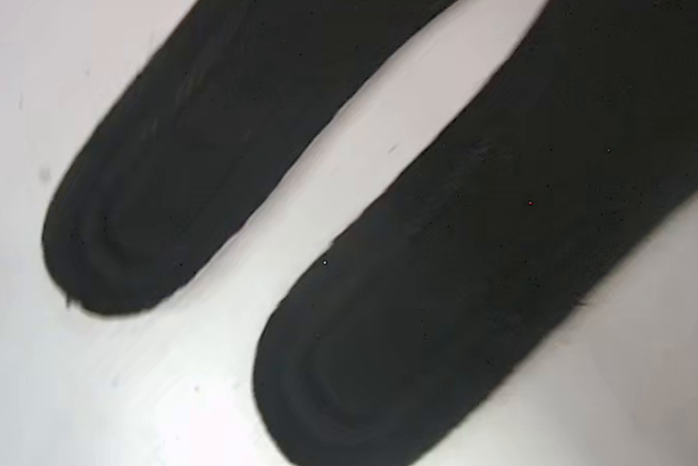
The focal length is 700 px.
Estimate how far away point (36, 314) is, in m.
0.245
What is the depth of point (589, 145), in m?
0.230
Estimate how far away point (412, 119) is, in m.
0.242
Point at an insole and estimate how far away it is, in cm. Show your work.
Pixel: (644, 78)
Edge pixels: (477, 95), (630, 249)
Apparent size = √((630 - 477)² + (249 - 95)²) = 217 px
True size ≈ 6.9 cm
Distance = focal length × true size / apparent size = 700 × 6.9 / 217 = 22.3 cm
